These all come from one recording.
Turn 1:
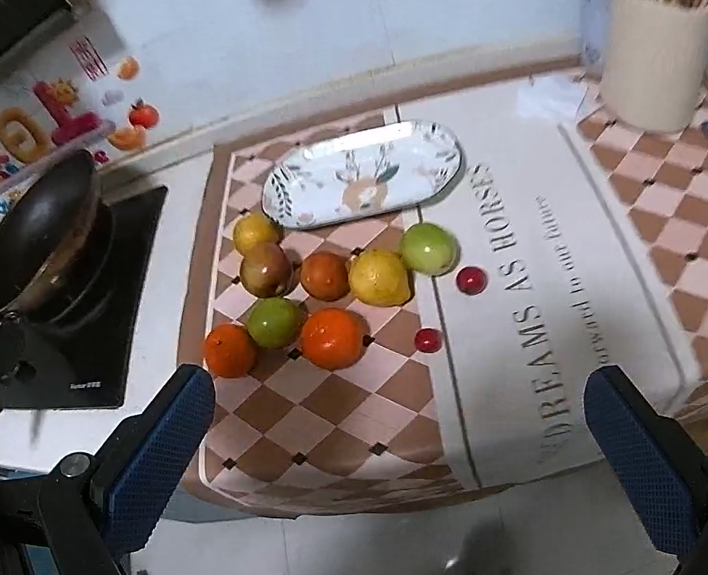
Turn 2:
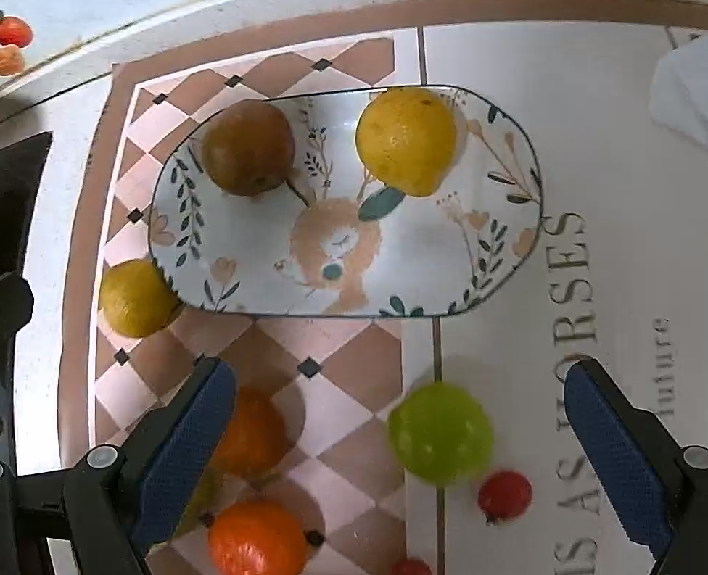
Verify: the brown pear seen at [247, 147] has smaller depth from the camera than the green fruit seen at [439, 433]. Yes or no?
no
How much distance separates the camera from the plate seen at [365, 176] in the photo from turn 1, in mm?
602
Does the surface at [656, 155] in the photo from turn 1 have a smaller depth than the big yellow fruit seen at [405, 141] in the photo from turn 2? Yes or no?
no
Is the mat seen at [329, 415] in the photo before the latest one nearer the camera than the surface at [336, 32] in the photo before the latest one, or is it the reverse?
mat seen at [329, 415] in the photo before the latest one
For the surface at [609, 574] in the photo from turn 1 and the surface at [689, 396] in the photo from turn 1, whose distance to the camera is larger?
surface at [609, 574] in the photo from turn 1
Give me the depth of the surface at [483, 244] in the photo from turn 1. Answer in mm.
502
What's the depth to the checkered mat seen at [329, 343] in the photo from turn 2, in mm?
296
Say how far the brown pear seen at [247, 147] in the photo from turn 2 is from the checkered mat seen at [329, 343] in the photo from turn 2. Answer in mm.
136
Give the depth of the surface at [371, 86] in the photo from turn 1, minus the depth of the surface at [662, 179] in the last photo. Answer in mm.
425
